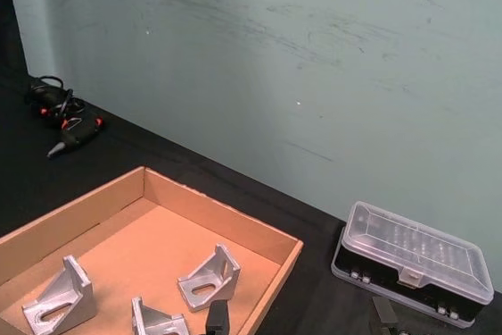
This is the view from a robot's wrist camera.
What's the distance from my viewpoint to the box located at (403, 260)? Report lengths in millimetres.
353 mm, roughly.

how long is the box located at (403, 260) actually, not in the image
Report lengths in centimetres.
Maybe 15.5 cm.

